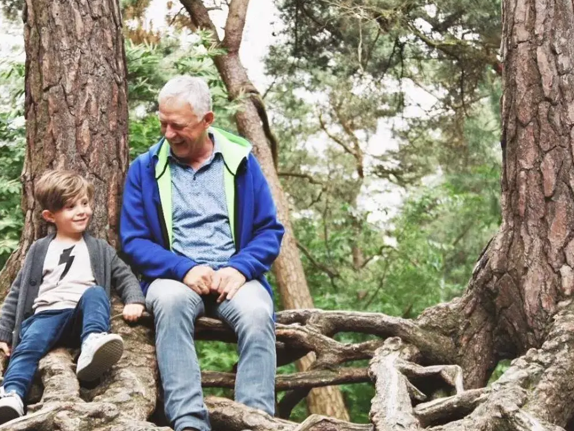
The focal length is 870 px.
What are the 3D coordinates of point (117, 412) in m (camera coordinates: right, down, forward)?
(-0.54, 0.63, 2.77)

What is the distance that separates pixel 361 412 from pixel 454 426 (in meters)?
6.01

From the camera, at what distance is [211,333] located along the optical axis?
3.77 m

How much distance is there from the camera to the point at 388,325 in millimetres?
4102

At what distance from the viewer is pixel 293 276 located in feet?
29.3

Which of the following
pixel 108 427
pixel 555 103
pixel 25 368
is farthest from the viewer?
pixel 555 103

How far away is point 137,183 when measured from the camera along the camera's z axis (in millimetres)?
3805

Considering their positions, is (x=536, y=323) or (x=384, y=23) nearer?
(x=536, y=323)

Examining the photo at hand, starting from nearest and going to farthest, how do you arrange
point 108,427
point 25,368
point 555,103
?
1. point 108,427
2. point 25,368
3. point 555,103

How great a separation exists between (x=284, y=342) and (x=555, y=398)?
4.31ft

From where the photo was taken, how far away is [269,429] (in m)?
3.07

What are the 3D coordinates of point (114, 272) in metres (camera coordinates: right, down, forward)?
(-0.73, 0.24, 3.69)

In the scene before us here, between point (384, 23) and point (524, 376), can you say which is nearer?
point (524, 376)

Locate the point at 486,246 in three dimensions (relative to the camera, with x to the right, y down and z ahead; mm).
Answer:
(912, 143, 4033)

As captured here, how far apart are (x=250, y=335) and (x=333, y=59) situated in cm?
856

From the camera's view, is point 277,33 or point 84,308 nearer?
point 84,308

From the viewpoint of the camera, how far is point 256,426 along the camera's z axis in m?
3.12

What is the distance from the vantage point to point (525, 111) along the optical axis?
3.82 meters

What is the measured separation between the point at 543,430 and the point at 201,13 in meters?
7.93

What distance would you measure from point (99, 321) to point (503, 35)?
2.19 meters

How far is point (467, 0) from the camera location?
935 centimetres

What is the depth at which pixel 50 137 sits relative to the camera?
12.9ft

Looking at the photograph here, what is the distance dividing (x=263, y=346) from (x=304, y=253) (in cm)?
759
